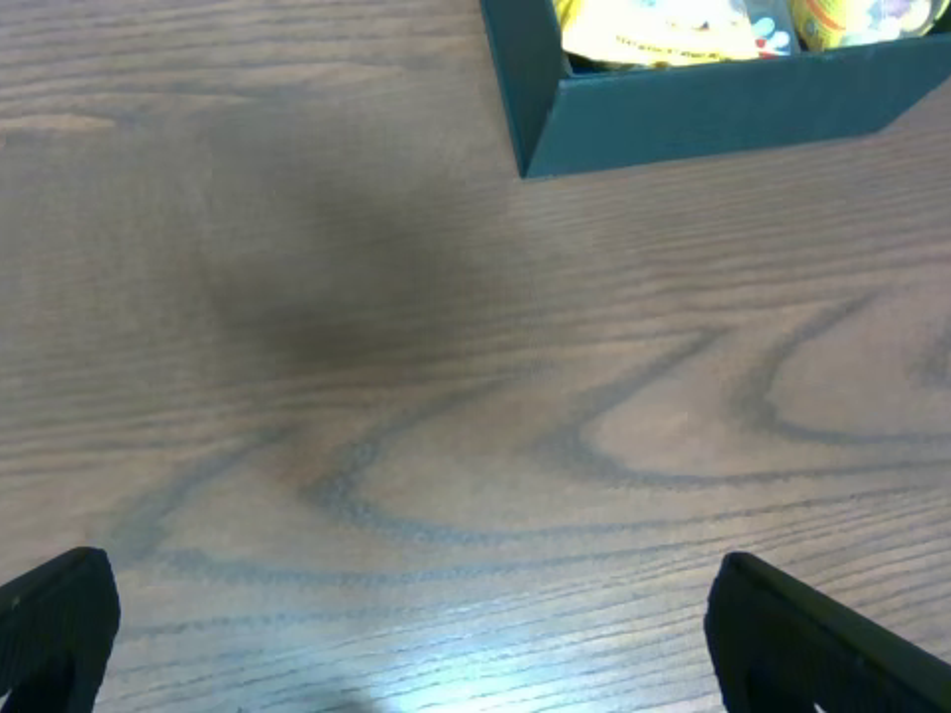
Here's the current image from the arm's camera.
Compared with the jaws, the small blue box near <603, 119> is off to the right.
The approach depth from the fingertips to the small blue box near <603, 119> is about 0.239 metres.
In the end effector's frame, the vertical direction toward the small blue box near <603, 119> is up.
